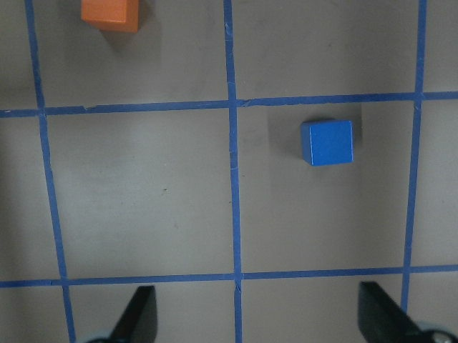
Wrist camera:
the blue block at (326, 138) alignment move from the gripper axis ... right: 9.9cm and up: 7.5cm
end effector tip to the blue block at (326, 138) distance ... 26.2cm
